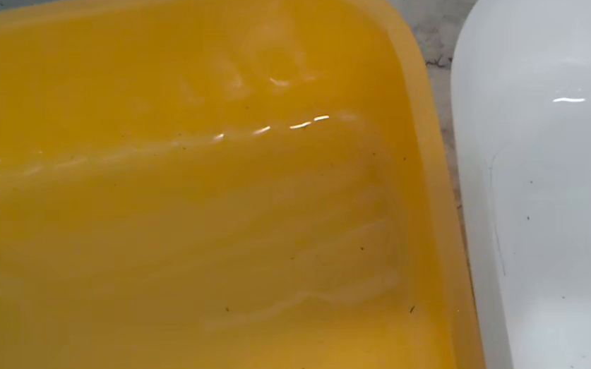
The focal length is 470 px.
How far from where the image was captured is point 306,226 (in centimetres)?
21.4

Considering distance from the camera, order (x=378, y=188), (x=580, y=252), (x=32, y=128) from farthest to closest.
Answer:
(x=32, y=128) → (x=378, y=188) → (x=580, y=252)

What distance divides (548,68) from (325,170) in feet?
0.347

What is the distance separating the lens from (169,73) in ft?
0.726

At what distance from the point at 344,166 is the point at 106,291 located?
0.113m

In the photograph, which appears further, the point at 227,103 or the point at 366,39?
the point at 227,103

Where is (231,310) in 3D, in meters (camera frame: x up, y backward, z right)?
(-0.051, -0.214, -0.025)

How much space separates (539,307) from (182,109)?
173 mm

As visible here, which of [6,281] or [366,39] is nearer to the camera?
[366,39]

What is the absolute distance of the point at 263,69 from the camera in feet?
0.692

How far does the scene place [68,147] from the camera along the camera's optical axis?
256 millimetres

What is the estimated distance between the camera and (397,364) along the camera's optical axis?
18.4cm

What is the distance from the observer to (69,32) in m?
0.208

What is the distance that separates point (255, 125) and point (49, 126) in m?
0.086

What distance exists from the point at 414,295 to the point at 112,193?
14.2 centimetres

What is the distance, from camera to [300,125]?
0.754ft

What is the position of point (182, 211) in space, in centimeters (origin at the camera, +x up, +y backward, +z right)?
(-1.2, -23.4, -4.6)

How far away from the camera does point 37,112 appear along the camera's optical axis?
0.797 ft

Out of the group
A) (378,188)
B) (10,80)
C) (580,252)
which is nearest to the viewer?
(580,252)

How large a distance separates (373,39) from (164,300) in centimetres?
13.6

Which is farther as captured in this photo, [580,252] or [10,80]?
[10,80]

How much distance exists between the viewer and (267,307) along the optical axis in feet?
0.687

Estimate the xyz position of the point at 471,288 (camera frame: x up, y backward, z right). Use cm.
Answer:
(-2.8, -12.8, 5.0)
